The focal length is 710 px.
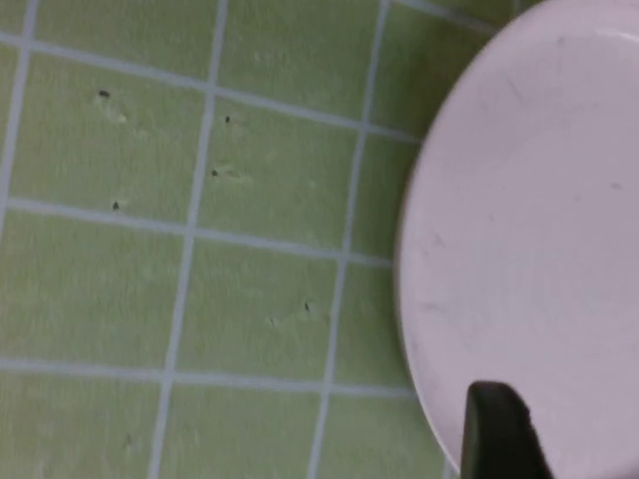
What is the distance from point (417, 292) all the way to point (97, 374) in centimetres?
10.6

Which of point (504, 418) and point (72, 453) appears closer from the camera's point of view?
point (504, 418)

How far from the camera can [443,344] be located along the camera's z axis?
0.803ft

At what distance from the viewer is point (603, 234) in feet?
0.892

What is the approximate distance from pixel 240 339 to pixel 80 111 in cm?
8.2

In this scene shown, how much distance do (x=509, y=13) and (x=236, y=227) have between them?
0.421ft

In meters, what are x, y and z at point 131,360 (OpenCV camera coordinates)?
(-0.055, 0.035, 0.208)

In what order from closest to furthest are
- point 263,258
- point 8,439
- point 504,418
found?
point 504,418 → point 8,439 → point 263,258

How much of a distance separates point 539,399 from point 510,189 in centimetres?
7.8

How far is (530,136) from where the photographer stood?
0.855 feet

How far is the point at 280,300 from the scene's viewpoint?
22.5 centimetres

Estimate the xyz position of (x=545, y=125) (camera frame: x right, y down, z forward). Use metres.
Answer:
(0.084, -0.042, 0.263)

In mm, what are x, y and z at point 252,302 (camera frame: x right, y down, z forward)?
(-21, 20, 222)

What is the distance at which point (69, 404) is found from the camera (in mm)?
202

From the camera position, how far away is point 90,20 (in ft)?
0.685

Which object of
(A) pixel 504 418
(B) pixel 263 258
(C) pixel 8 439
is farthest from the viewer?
(B) pixel 263 258

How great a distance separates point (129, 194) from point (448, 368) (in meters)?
0.122

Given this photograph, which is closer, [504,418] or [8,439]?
[504,418]

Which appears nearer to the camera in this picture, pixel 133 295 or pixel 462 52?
pixel 133 295

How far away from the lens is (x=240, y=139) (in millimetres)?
222

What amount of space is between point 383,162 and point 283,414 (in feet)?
0.295

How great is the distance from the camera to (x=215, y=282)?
0.714 feet

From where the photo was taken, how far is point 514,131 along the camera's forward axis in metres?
0.258
